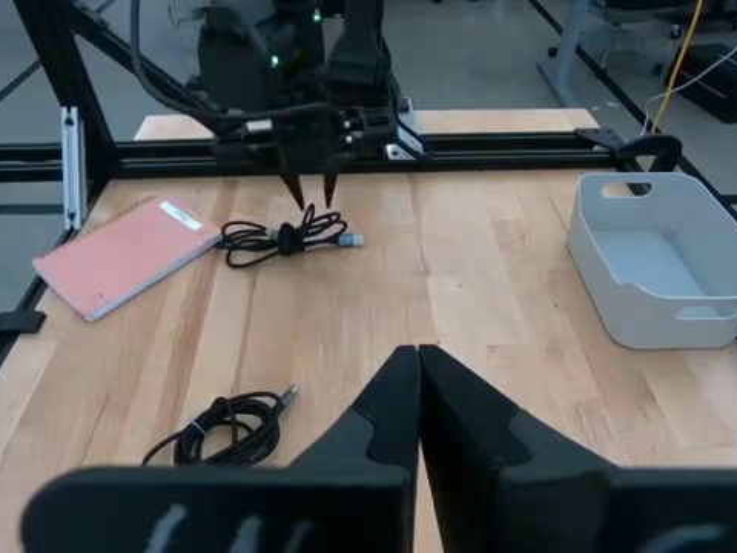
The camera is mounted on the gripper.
1. Say which is more distant from the camera: point (725,96) or the bin at (671,258).
That's point (725,96).
2. Say which is more distant from the camera: point (145,248) or point (3,212).
That's point (3,212).
3. Say which is more distant from the camera: point (685,424) or point (46,311).
That's point (46,311).
4. Range to point (306,346)? I need it in centimetres. A rough figure will do.
Maybe 47cm.
